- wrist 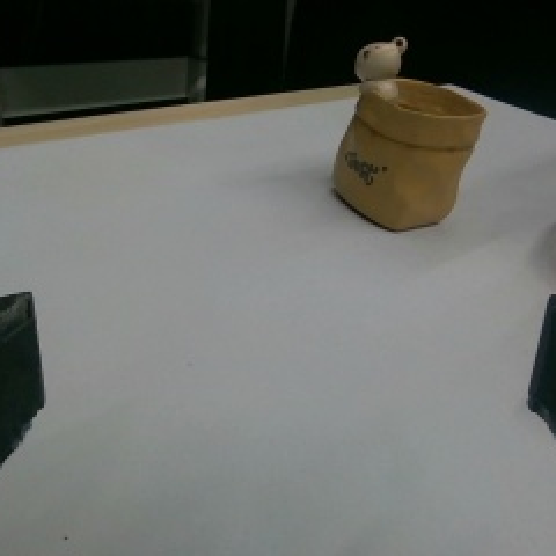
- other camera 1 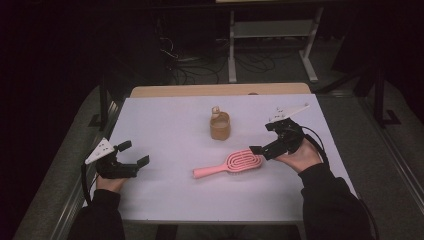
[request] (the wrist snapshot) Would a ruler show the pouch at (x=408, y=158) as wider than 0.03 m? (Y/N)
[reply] Y.
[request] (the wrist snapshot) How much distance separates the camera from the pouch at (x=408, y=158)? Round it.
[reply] 0.30 m.
